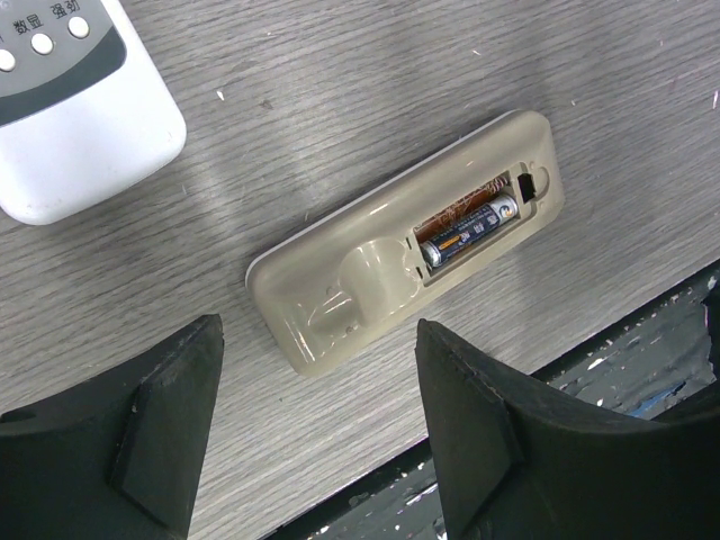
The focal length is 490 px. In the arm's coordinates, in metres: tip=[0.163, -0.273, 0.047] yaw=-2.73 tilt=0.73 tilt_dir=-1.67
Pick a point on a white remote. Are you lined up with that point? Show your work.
White remote: at (29, 75)
Going straight down, the gripper lands at: (298, 315)
Offset right in the picture ≈ -0.070 m
Offset up in the picture ≈ 0.072 m
Picture right, in the arm's axes = (cos(yaw), sin(yaw)) = (cos(-2.73), sin(-2.73)) = (-0.916, -0.400)
Picture up, in the arm's axes = (-sin(yaw), cos(yaw)) = (0.400, -0.916)
Move = offset right × picture right + offset up × picture up = -0.070 × (-0.916, -0.400) + 0.072 × (0.400, -0.916) = (0.093, -0.038) m
Goal = tip + move = (0.163, -0.273) + (0.093, -0.038) = (0.256, -0.311) m
Distance to move = √(0.093² + (-0.038)²) = 0.100 m
Lined up (within 0.02 m)? 0.100 ≥ 0.02, so no
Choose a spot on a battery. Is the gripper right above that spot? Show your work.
Battery: at (500, 208)
Going straight down, the gripper lands at: (298, 315)
Offset right in the picture ≈ 0.082 m
Offset up in the picture ≈ 0.032 m
Picture right, in the arm's axes = (cos(yaw), sin(yaw)) = (cos(-2.73), sin(-2.73)) = (-0.916, -0.400)
Picture up, in the arm's axes = (-sin(yaw), cos(yaw)) = (0.400, -0.916)
Move = offset right × picture right + offset up × picture up = 0.082 × (-0.916, -0.400) + 0.032 × (0.400, -0.916) = (-0.062, -0.062) m
Goal = tip + move = (0.163, -0.273) + (-0.062, -0.062) = (0.101, -0.335) m
Distance to move = √((-0.062)² + (-0.062)²) = 0.088 m
Lined up (within 0.02 m)? 0.088 ≥ 0.02, so no
